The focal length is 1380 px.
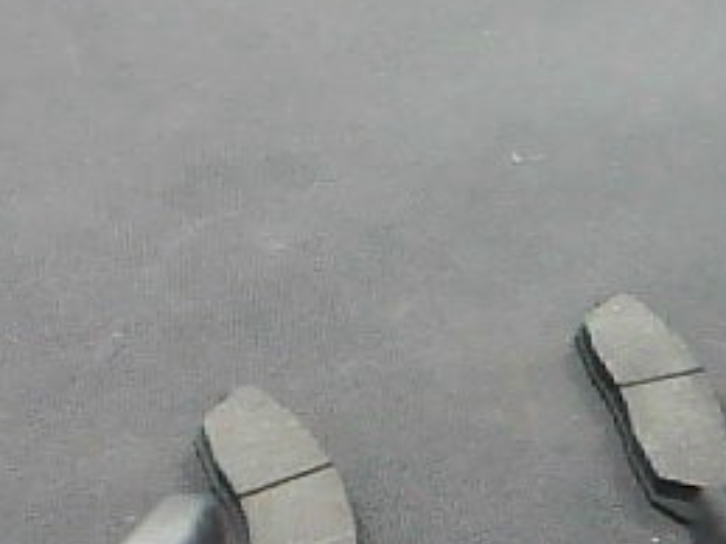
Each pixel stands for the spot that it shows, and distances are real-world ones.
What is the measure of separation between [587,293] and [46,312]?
21.0 centimetres

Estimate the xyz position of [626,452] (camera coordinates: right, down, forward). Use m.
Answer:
(0.090, 0.062, 0.467)

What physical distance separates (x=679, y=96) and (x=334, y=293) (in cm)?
22.0

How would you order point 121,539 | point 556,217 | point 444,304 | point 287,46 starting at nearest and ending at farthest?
point 121,539
point 444,304
point 556,217
point 287,46

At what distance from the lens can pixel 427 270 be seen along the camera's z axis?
1.822ft

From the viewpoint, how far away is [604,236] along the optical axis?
568 mm

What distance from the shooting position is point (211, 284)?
0.554 metres

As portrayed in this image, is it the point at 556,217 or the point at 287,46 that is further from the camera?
the point at 287,46

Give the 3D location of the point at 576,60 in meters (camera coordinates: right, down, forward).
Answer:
(0.107, -0.107, 0.690)

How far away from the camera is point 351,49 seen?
70.6 cm

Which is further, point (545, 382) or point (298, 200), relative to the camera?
point (298, 200)

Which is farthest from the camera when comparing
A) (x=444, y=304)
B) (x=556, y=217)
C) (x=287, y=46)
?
(x=287, y=46)

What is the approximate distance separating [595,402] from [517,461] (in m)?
0.041

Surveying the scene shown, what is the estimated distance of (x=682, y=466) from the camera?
447mm

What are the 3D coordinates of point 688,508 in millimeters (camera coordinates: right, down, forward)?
(105, 77, 442)

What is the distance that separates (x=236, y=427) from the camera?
470 mm

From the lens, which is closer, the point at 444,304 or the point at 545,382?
the point at 545,382

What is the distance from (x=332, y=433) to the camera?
0.483m

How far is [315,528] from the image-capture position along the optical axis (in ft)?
1.418

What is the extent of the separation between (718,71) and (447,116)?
5.63 inches

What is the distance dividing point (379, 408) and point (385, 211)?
12.2cm

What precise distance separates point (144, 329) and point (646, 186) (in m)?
0.225

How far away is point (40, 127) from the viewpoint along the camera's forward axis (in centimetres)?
65.5
